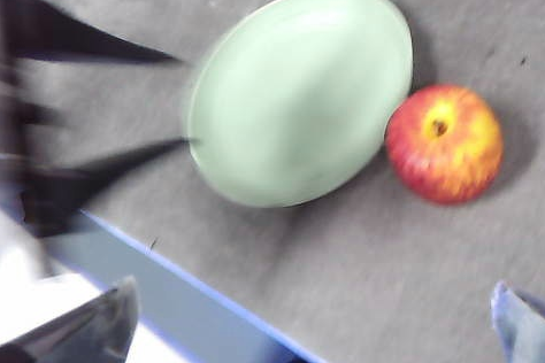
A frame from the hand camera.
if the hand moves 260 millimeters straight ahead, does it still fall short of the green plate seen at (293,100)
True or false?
True
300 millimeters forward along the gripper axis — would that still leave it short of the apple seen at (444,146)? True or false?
False
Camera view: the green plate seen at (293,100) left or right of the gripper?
That's left.
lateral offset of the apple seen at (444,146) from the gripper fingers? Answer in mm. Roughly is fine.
I'd say 74 millimeters to the right.
